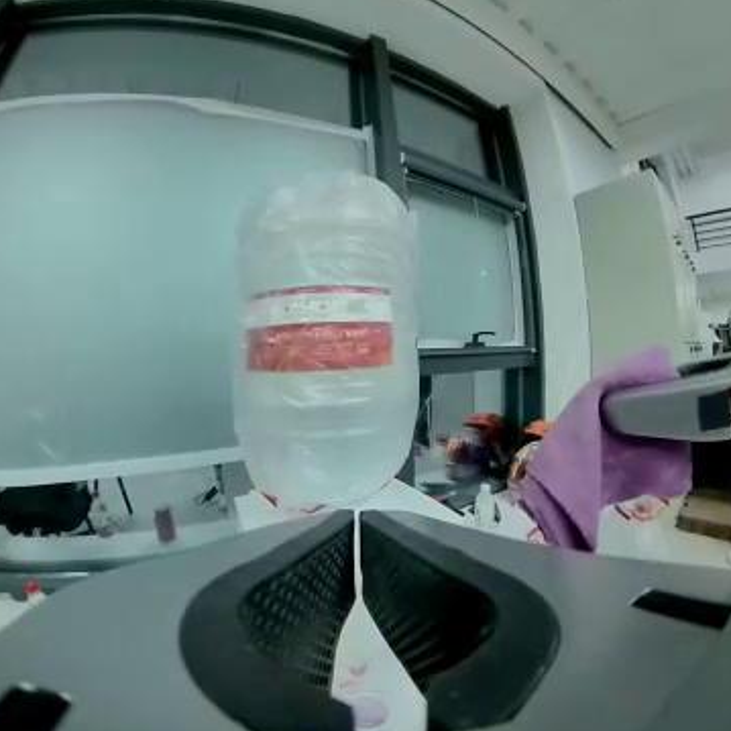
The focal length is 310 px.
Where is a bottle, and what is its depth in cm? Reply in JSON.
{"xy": [328, 381], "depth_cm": 34.3}
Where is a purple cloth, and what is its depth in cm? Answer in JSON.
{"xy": [585, 467], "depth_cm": 15.2}
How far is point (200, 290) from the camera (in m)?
0.851
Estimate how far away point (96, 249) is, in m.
0.704
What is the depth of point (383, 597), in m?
0.088
